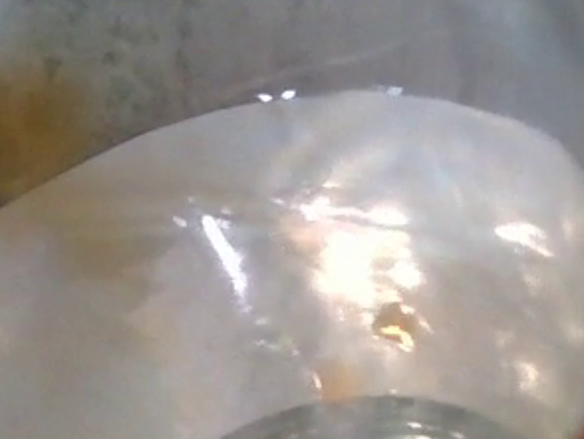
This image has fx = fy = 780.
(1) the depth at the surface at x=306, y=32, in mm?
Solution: 95 mm
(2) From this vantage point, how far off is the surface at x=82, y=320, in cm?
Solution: 9.0 cm
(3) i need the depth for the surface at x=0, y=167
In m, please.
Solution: 0.079 m
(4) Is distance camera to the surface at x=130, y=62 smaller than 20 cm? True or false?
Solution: true
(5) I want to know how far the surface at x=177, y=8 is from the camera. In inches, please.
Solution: 3.3 in
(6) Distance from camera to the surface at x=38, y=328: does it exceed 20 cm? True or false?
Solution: false
